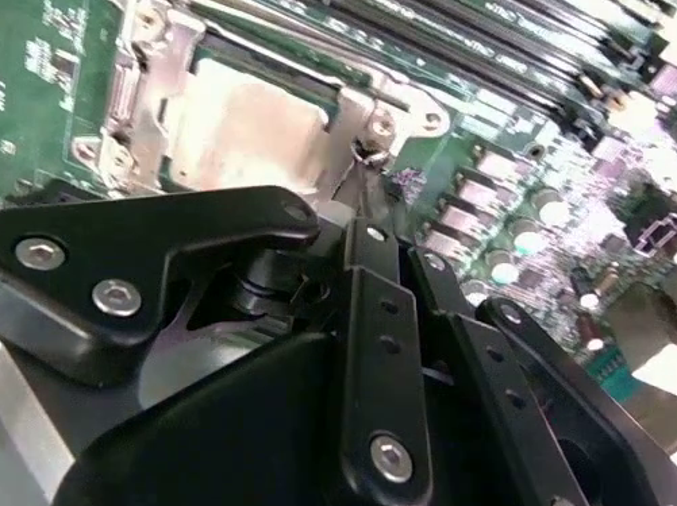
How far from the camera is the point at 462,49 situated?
13.8 centimetres

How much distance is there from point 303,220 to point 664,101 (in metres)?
0.106

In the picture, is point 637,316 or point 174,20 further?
point 637,316

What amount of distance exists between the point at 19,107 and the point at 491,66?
0.465ft

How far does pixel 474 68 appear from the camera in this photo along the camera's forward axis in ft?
0.462

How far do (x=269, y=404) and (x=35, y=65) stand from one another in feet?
0.450

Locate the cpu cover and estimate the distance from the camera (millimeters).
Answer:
(164,84), 147 millimeters

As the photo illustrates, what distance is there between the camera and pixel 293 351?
0.083m

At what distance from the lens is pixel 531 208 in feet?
0.549

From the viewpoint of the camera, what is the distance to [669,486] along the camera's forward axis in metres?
0.088

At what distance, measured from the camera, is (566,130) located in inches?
5.44

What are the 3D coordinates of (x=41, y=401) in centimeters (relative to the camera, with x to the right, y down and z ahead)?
(-3.7, 1.9, 6.7)

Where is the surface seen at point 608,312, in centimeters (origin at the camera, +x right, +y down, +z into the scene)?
(9.5, 2.1, 18.9)

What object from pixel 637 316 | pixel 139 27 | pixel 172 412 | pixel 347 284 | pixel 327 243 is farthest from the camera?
pixel 637 316

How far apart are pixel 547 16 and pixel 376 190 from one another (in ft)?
0.201

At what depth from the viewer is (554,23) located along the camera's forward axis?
0.132 metres

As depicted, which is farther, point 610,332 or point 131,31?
point 610,332

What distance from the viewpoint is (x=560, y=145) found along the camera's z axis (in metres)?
0.155
